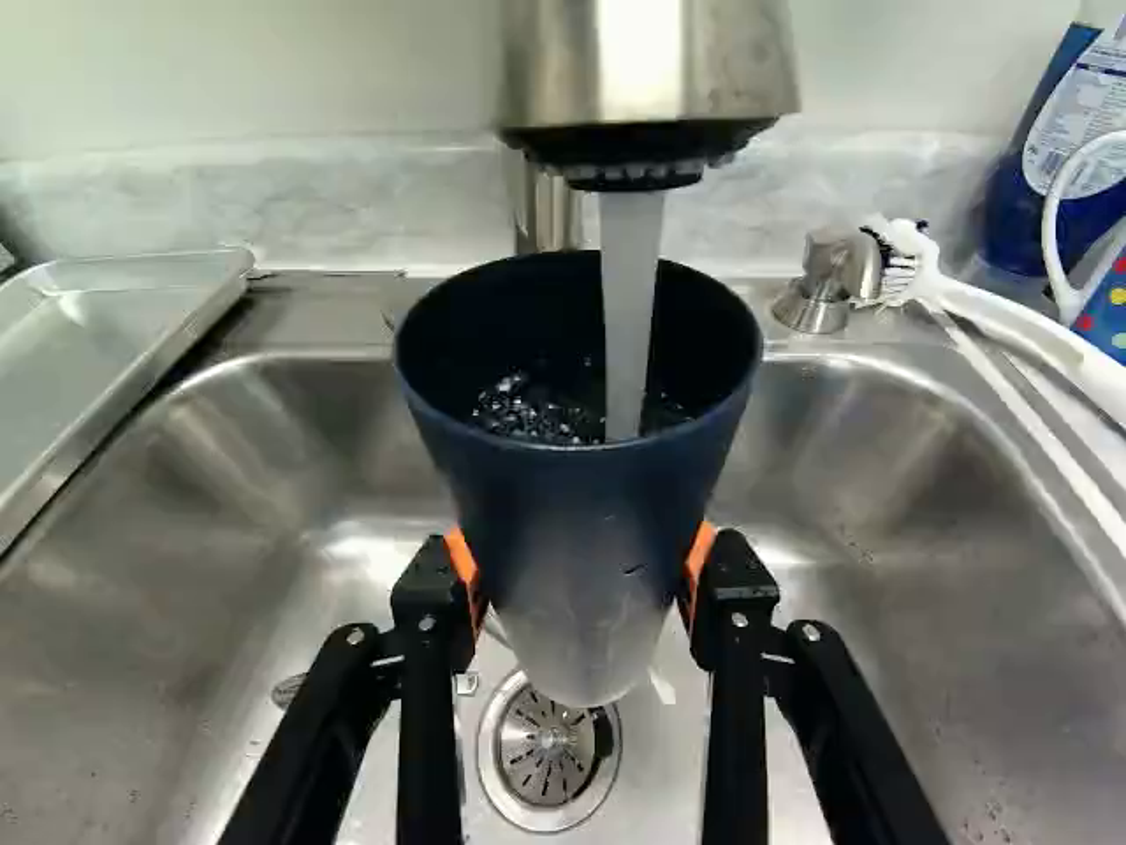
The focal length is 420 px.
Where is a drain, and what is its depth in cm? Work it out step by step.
Location: (549, 757)
Edge pixels: (480, 734), (611, 784)
Size in pixels = √((611 - 480)² + (784 - 734)²) = 140 px
Actual size ≈ 10.8 cm
Distance from the camera = focal length · actual size / size in pixels = 420 · 10.8 / 140 = 32.4 cm
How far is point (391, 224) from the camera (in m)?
0.358
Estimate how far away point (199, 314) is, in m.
0.298
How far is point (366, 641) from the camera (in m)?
0.119
